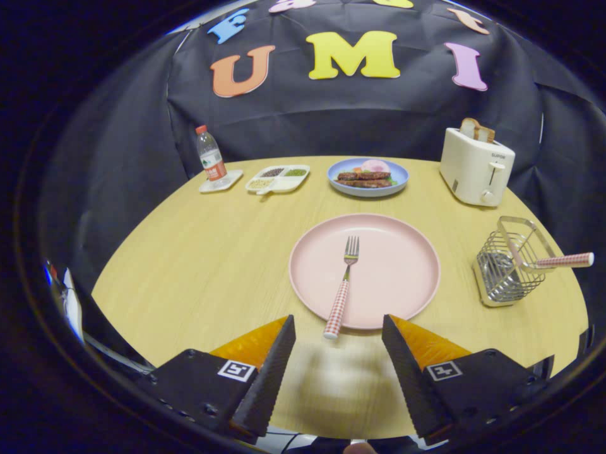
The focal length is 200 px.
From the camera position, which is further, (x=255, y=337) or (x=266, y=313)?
(x=266, y=313)

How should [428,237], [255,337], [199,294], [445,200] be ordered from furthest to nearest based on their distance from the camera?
[445,200] → [428,237] → [199,294] → [255,337]

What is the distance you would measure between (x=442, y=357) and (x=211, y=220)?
1.556ft

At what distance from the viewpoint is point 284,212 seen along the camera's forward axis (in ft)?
1.363

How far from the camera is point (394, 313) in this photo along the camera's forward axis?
0.644 ft

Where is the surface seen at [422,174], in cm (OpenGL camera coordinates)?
(33.4, 17.8, -49.3)

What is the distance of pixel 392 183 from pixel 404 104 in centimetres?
45.4

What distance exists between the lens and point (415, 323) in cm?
18.2

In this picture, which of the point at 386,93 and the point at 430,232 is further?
the point at 386,93

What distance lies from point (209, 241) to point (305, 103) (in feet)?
2.181

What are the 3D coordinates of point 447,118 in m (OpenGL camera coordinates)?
(0.528, 0.508, -0.527)

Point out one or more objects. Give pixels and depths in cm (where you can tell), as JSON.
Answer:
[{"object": "matching checked handle", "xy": [564, 260]}, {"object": "wire cutlery holder", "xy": [507, 265]}, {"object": "pink plate", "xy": [397, 270], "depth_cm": 25.0}, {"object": "white toaster", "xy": [476, 167], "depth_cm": 28.2}, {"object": "water bottle", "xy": [211, 158]}, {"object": "fork", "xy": [343, 284], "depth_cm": 22.6}]

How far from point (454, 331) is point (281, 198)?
433mm

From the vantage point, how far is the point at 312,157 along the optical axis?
68.6 cm

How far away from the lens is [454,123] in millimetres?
529

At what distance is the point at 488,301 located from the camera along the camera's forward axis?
158 millimetres

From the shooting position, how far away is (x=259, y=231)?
1.232 ft

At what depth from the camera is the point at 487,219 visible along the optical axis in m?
0.302
